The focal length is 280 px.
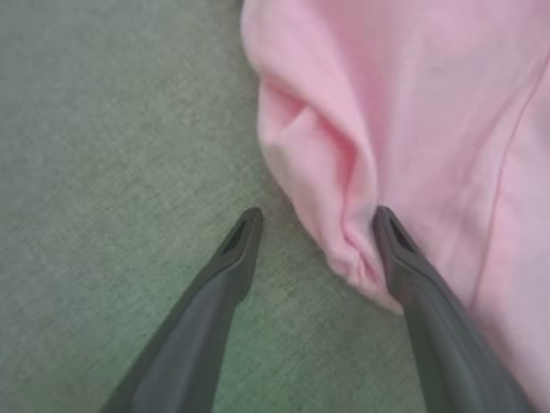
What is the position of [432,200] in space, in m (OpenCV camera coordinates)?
(0.061, -0.002, 0.102)

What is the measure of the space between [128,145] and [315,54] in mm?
79

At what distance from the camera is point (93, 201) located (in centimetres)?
10.8

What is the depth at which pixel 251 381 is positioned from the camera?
96mm

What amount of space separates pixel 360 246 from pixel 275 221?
0.102ft

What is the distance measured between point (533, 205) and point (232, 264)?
113 mm

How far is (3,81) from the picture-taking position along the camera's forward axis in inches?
4.85

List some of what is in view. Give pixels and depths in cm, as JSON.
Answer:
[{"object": "garment", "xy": [337, 189], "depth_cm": 9.7}]

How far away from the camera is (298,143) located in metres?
0.098

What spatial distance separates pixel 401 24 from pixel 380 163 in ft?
0.189

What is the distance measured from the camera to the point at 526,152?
101 mm

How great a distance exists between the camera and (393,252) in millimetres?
80

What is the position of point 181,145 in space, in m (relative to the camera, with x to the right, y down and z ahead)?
(-0.034, -0.023, 0.108)

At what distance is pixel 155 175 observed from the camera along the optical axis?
107 millimetres

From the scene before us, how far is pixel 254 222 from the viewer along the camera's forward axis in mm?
96
